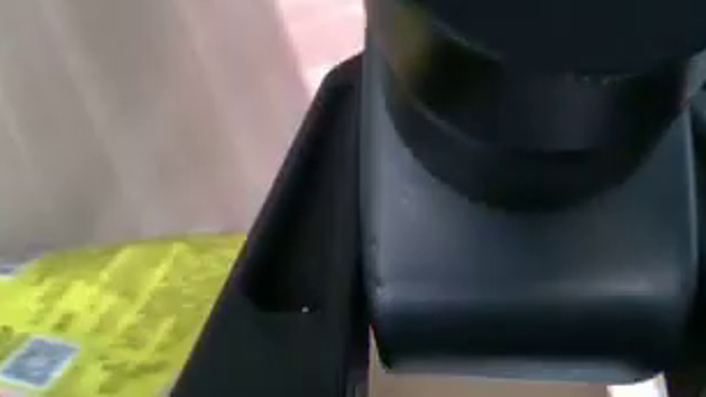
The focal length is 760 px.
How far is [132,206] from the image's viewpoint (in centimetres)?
47.2

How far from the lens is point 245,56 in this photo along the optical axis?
1.793 ft

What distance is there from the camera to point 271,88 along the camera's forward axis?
0.567 metres

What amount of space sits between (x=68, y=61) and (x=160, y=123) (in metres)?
0.069

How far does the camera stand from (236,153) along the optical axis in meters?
0.538

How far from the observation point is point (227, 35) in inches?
21.00

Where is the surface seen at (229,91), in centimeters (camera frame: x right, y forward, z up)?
(-8.5, 53.4, 7.6)

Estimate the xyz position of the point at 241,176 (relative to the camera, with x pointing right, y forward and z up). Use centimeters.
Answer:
(-7.6, 53.9, 1.7)

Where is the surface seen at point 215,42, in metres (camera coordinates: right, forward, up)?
(-0.094, 0.526, 0.109)

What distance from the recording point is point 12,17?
422 mm

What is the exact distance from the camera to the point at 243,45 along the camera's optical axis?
21.45 inches

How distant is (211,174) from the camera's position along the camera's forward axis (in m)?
0.519

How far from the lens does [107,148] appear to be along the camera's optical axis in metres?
0.462
